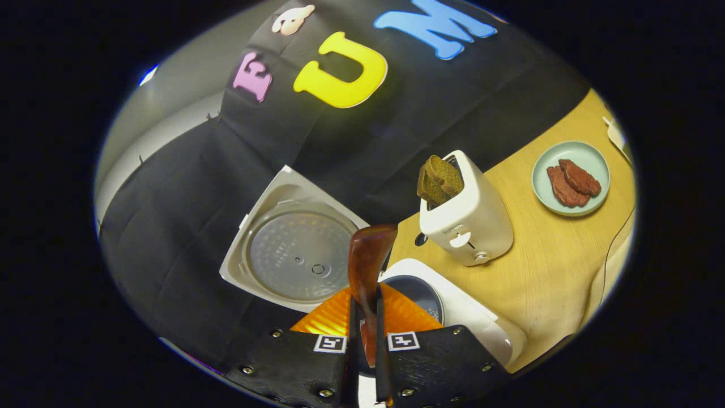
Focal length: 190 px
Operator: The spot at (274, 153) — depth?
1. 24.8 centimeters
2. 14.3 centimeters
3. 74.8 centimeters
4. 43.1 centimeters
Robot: 3
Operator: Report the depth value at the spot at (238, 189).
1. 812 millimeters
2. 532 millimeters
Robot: 1
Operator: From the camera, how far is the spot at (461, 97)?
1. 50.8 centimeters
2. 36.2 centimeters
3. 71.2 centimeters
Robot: 2
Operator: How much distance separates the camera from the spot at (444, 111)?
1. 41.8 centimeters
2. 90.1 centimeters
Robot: 1
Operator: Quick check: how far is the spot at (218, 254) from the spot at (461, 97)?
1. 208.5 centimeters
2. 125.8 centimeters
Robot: 2
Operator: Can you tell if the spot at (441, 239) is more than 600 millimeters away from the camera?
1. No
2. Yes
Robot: 1
